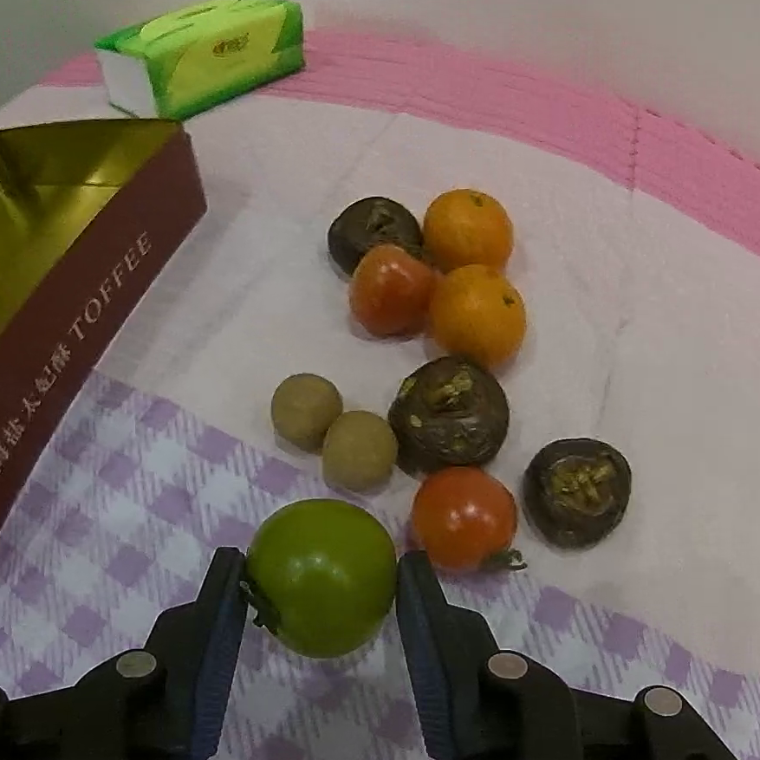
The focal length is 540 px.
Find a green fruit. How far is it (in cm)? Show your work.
Position in the image: (323, 563)
Opposite edges: (248, 578), (395, 578)
Size in pixels = 395 - 248 = 147 px
Actual size ≈ 3.1 cm
Depth = focal length × actual size / size in pixels = 540 × 3.1 / 147 = 11.4 cm
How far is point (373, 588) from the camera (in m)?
0.107
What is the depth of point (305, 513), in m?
0.112
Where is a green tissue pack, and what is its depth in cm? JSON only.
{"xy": [174, 67], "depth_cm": 28.4}
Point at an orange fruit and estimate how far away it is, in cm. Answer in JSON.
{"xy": [477, 308], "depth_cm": 17.3}
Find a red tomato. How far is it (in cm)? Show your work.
Position in the image: (463, 509)
Opposite edges: (410, 521), (517, 516)
Size in pixels = √((517 - 410)² + (521 - 516)²) = 107 px
Actual size ≈ 3.1 cm
Depth = focal length × actual size / size in pixels = 540 × 3.1 / 107 = 15.6 cm
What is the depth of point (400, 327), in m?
0.198
